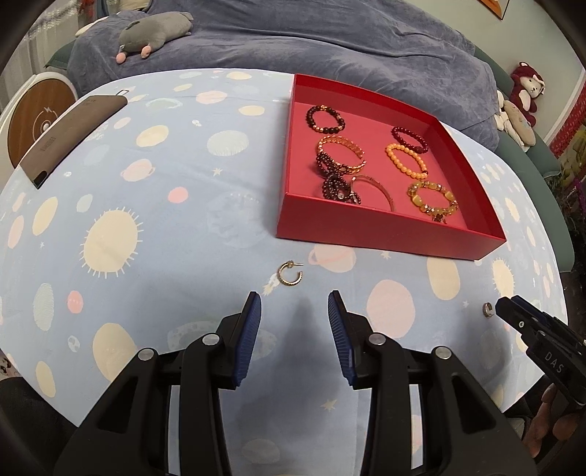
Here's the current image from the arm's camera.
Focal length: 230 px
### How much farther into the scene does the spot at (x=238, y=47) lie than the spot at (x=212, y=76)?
The spot at (x=238, y=47) is farther by 299 millimetres.

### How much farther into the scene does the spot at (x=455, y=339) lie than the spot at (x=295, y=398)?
The spot at (x=455, y=339) is farther by 35 millimetres.

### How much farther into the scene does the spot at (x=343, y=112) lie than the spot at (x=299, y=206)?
The spot at (x=343, y=112) is farther by 162 millimetres.

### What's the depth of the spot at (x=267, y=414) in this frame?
The camera is 111 millimetres from the spot at (x=267, y=414).

